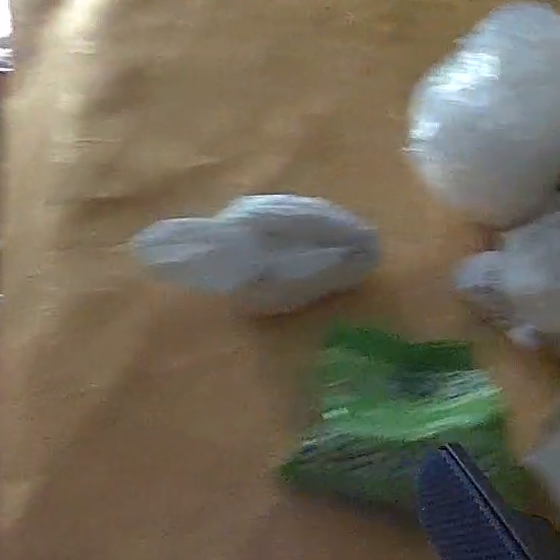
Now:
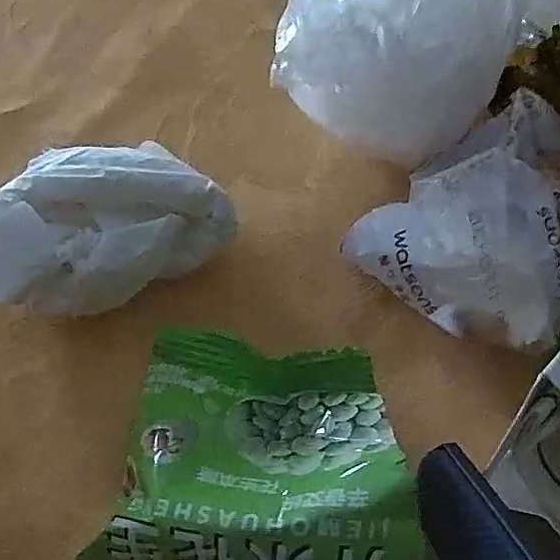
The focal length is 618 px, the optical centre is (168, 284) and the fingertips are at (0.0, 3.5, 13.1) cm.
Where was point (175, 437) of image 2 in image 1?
[345, 390]
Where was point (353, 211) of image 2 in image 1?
[458, 255]
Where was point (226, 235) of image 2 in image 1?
[375, 264]
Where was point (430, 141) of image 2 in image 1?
[517, 209]
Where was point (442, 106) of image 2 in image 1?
[527, 184]
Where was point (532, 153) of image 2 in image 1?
out of view
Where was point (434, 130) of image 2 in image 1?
[520, 202]
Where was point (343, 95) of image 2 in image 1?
[456, 174]
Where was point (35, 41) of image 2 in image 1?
[215, 110]
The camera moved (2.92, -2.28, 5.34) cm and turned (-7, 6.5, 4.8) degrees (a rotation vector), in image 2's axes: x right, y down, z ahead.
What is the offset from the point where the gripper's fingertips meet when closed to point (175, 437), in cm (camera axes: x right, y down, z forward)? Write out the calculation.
In image 1: (345, 390)
Lens distortion: small
Corrected for the turn = (345, 390) rotated by (7, -6.5, -4.8) degrees = (274, 300)
Parallax in y = 300 - 437 = -137 px
Pixels from centre = 300 - 284 = 16 px
Depth = (focal length × move down - pixels from centre × move ahead) / parallax = (618 × (-2.28) - 16 × 5.34) / (-137) = (-1409.04 - 85.44) / (-137) = -1494.48 / (-137) = 10.9 cm
Right of the camera = (x - centre x) × depth / focal length = (175 - 168) × 10.9 / 618 = 0.1 cm
Down from the camera = (y - centre y) × depth / focal length = (437 - 284) × 10.9 / 618 = 2.7 cm
Offset = (right, down, depth) - fingertips = (0.1, 2.7, 10.9) - (0.0, 3.5, 13.1) = (0.1, -0.8, -2.2) cm
Between the fingers? maybe
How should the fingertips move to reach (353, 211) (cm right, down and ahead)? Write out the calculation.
In image 1: (458, 255)
Lens distortion: large, but it has little effect on this depth
Corrected for the turn = (458, 255) rotated by (7, -6.5, -4.8) degrees = (374, 161)
Parallax in y = 161 - 211 = -50 px
Pixels from centre = 161 - 284 = -123 px
Depth = (focal length × move down - pixels from centre × move ahead) / parallax = (618 × (-2.28) - (-123) × 5.34) / (-50) = (-1409.04 - (-656.82)) / (-50) = -752.22 / (-50) = 15.0 cm
Right of the camera ≈ 4.7 cm
Down from the camera ≈ -1.9 cm
Offset = (right, down, depth) - fingertips = (4.7, -1.9, 15.0) - (0.0, 3.5, 13.1) = (4.7, -5.4, 1.9) cm
Between the fingers? no
